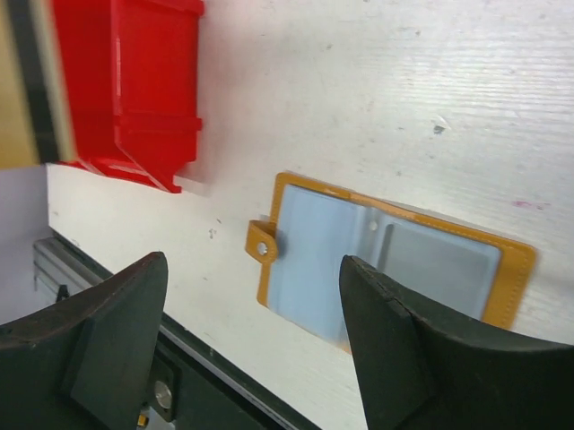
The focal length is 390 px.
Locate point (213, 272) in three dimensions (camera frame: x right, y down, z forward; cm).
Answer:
(-6.5, 5.1, 34.1)

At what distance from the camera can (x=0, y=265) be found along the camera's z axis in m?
0.577

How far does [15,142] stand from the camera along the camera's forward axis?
0.180 meters

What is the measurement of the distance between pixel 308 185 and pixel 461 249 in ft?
0.337

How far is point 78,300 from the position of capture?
0.092 meters

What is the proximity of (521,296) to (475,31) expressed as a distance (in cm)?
13.0

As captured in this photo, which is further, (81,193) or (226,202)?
(81,193)

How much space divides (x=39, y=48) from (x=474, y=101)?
0.692 feet

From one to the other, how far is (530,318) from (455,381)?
0.161 metres

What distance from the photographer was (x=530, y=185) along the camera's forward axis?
7.42 inches

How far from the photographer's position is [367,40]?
0.227 meters

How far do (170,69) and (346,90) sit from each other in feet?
0.456

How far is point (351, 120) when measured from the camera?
9.44 inches

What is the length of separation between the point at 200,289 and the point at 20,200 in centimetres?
40.7

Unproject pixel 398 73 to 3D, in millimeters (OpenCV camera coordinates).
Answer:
(61, -78, 219)

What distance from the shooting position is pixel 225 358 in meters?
0.347

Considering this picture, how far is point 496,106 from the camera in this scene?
0.192 metres

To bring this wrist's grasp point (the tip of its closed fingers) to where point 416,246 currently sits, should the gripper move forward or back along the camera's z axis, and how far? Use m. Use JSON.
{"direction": "forward", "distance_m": 0.074}

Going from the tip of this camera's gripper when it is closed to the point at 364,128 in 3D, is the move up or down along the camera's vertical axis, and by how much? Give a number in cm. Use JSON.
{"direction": "up", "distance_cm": 7.0}

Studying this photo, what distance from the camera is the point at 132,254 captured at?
42.6 centimetres

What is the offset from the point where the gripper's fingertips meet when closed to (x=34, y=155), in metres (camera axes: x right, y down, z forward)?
(-0.114, -0.048, 0.037)

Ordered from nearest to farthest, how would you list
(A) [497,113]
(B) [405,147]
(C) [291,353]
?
(A) [497,113], (B) [405,147], (C) [291,353]

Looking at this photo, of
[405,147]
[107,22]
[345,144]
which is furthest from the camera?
[107,22]

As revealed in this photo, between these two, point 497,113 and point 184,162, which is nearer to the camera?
point 497,113

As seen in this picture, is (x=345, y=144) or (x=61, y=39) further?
(x=61, y=39)

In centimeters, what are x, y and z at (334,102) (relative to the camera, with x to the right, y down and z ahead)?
(2.9, -7.0, 24.5)

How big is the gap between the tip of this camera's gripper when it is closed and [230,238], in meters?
0.176
